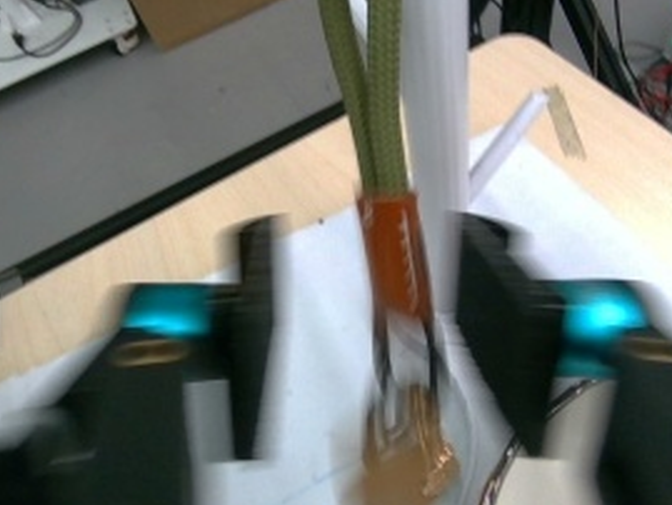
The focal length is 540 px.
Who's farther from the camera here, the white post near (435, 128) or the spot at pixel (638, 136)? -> the spot at pixel (638, 136)
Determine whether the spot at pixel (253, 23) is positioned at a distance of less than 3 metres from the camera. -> yes
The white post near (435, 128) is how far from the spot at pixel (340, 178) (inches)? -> 8.1 inches
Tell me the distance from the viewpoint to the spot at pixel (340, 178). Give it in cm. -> 37.0 centimetres
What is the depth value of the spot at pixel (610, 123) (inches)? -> 13.8 inches
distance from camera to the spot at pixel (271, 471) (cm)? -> 25.4 centimetres
